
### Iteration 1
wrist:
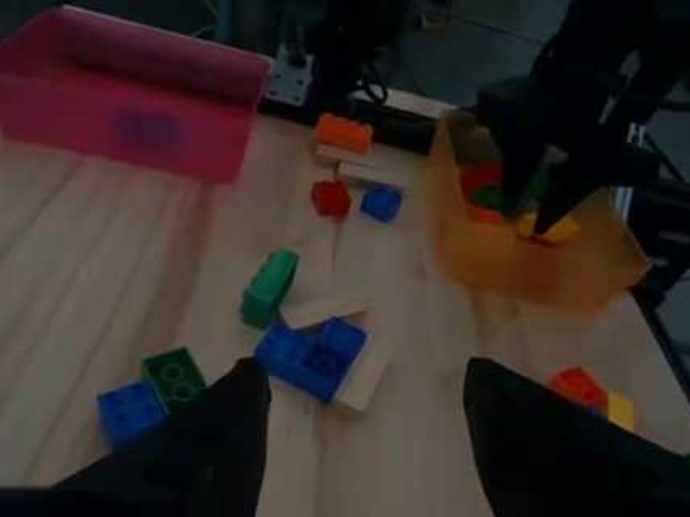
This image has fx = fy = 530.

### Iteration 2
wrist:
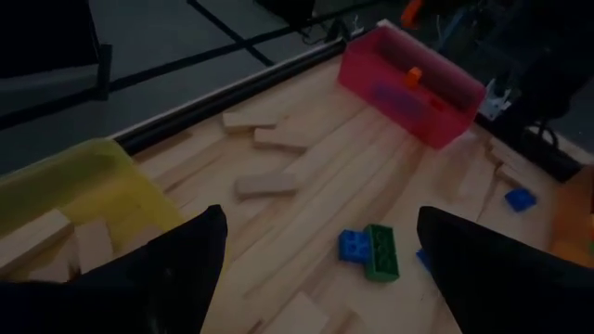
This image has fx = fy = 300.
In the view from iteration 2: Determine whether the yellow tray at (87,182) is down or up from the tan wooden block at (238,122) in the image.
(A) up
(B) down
B
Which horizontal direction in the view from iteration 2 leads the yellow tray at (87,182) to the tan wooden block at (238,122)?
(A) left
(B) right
B
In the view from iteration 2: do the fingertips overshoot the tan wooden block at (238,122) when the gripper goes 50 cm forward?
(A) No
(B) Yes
B
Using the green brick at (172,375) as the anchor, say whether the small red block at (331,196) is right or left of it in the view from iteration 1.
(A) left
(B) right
B
